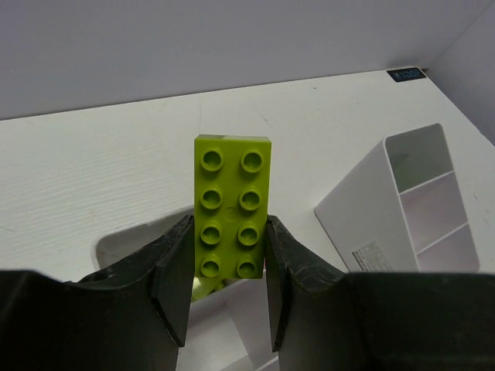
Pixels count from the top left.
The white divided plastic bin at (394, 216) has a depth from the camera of 27 centimeters.
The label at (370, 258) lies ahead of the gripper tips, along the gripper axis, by 6 centimeters.
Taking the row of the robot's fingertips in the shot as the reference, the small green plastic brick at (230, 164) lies above it.
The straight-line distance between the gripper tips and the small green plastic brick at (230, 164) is 3 centimeters.
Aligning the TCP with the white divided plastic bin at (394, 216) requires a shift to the right.
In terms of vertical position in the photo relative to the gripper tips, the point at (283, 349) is further down.
